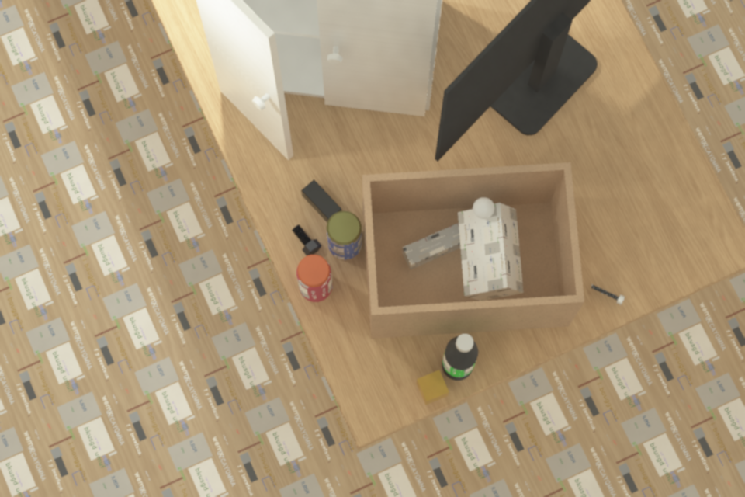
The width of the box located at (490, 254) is 0.4 ft.
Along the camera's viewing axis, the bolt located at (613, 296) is 9.7 ft out.
